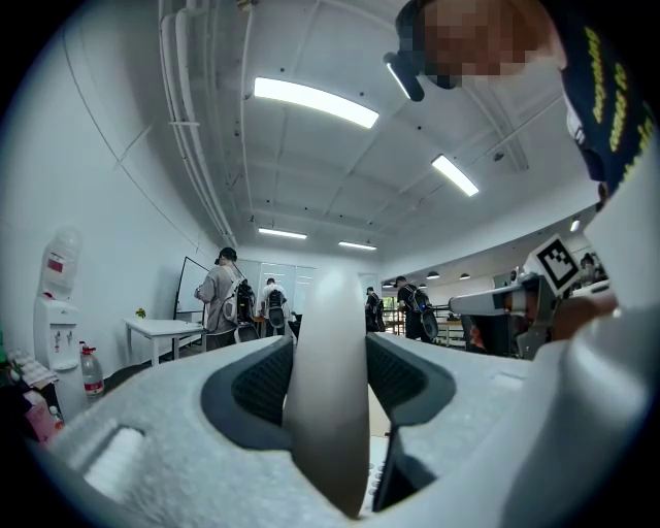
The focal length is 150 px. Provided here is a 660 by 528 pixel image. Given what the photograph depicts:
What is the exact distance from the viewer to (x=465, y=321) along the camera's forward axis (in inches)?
51.87

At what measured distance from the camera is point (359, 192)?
11.725ft

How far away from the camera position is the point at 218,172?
2597 mm

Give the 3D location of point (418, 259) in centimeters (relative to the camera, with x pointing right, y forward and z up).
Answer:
(269.8, 441.9, 6.9)

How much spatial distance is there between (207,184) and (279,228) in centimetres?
308.5

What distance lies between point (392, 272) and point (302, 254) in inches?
126.68

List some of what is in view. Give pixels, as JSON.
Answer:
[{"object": "handset", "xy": [328, 392]}]

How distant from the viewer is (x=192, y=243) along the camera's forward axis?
8.272 ft

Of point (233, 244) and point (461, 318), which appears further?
point (233, 244)

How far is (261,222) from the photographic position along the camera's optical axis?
449.6 cm

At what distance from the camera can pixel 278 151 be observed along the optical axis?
244.0cm

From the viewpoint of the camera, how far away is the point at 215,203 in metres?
2.238

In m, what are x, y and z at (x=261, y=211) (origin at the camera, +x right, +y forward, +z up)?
(-1.862, 3.913, 1.347)

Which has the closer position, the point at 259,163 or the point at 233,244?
the point at 259,163

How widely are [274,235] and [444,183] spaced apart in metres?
4.911

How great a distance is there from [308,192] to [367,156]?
162.8 centimetres

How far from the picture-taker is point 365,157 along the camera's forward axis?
2612 mm

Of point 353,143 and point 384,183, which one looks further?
point 384,183
